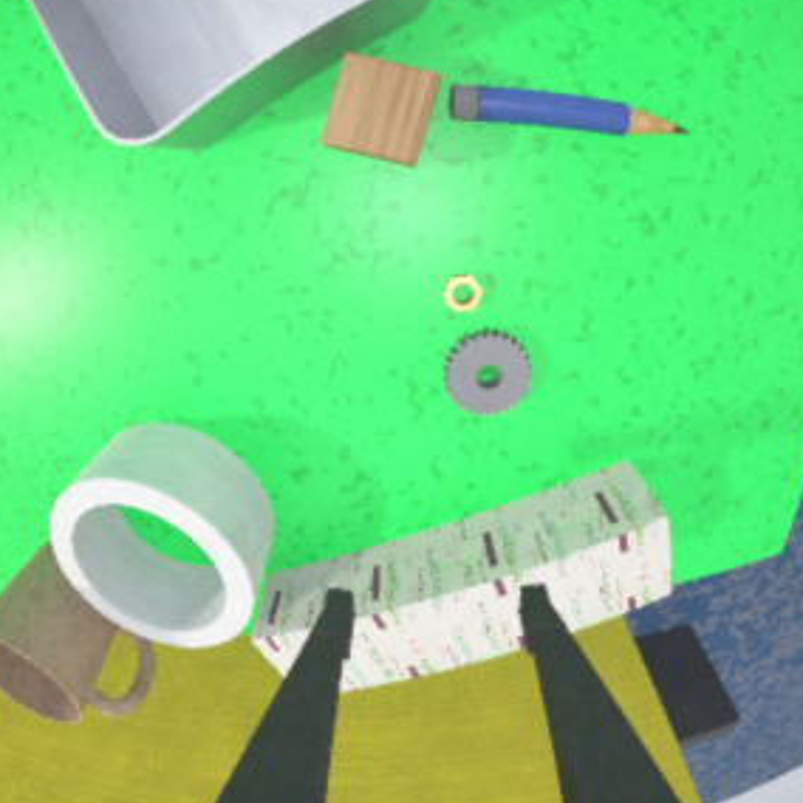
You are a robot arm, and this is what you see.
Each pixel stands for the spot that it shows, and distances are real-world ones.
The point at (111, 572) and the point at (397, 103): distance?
About 23.9 cm.
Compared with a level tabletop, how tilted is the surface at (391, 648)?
About 0 degrees.
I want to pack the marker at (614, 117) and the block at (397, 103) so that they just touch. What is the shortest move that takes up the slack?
About 0.5 cm.
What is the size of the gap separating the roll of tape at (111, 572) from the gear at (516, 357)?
About 9.7 cm.
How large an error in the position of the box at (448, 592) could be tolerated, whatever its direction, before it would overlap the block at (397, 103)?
About 15.3 cm.
